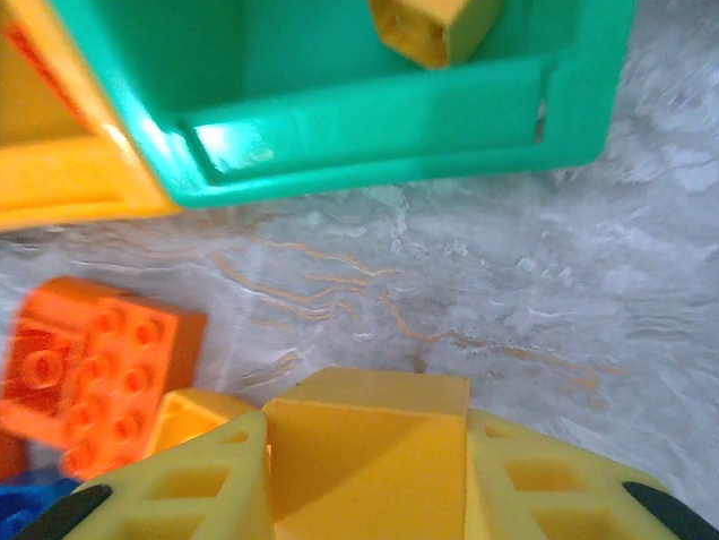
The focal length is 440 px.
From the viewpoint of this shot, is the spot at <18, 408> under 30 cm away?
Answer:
yes
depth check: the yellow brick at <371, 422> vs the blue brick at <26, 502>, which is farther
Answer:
the blue brick
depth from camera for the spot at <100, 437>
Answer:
15.0 cm
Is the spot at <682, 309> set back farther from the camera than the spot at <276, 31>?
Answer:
no
